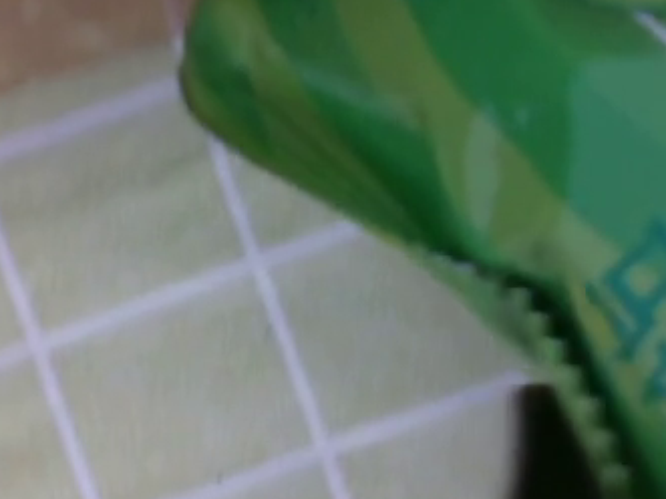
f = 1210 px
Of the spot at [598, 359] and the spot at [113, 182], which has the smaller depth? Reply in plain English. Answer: Of the two, the spot at [598, 359] and the spot at [113, 182], the one nearest the camera is the spot at [598, 359].
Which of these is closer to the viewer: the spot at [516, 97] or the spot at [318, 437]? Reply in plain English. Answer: Depth-wise, of the spot at [516, 97] and the spot at [318, 437], the nearer is the spot at [516, 97].
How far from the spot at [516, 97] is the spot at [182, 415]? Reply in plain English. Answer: In the real scene, the spot at [182, 415] and the spot at [516, 97] are separated by 155mm, point to point.
